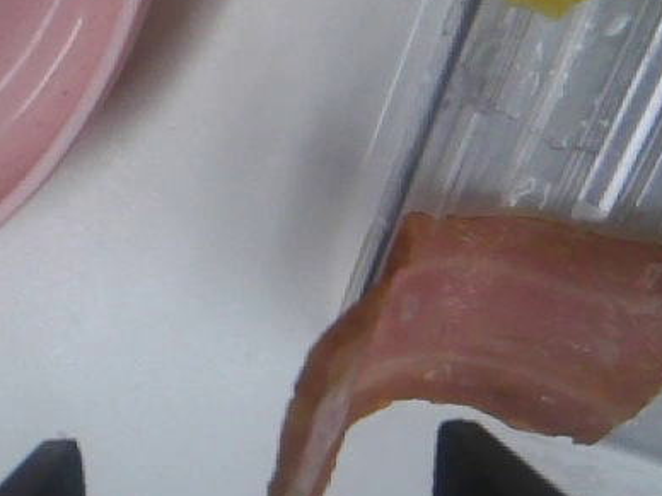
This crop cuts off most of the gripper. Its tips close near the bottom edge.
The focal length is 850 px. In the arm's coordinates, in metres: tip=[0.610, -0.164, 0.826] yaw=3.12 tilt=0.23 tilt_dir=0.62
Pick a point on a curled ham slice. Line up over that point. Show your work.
Curled ham slice: pixel (517, 338)
Going straight down, the gripper lands at: (303, 248)
Error right in the picture ~ 0.046 m
Error up in the picture ~ -0.012 m
Picture right, in the arm's axes = (cos(yaw), sin(yaw)) = (cos(3.12), sin(3.12)) = (-1.000, 0.022)
Picture up, in the arm's axes = (-sin(yaw), cos(yaw)) = (-0.022, -1.000)
Move = error right * picture right + error up * picture up = 0.046 * (-1.000, 0.022) + (-0.012) * (-0.022, -1.000) = (-0.046, 0.013) m
Goal = tip + move = (0.610, -0.164) + (-0.046, 0.013) = (0.564, -0.151) m
Distance to move = sqrt((-0.046)**2 + 0.013**2) = 0.048 m
Lined up before moving (within 0.02 m)? 0.048 >= 0.02, so no
